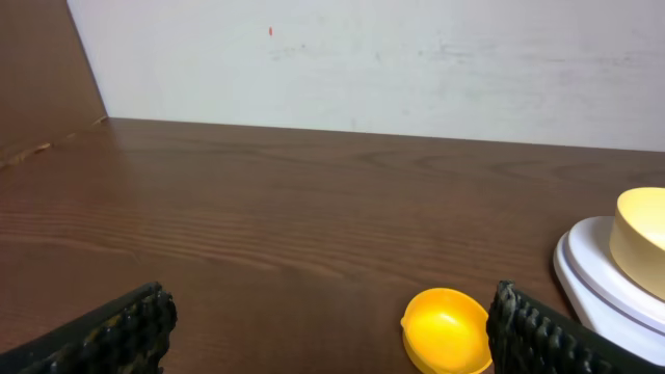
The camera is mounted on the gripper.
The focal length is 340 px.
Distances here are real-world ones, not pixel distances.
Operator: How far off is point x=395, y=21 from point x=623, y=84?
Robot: approximately 37.1 cm
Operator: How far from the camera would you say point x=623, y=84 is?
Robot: approximately 52.1 cm
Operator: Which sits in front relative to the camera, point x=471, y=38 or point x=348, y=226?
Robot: point x=348, y=226
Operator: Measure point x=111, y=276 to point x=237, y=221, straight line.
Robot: approximately 12.9 cm
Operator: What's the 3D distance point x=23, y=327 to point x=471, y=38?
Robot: approximately 61.7 cm
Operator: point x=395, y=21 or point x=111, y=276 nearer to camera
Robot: point x=111, y=276
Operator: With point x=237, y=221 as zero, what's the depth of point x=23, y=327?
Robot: approximately -12.0 cm
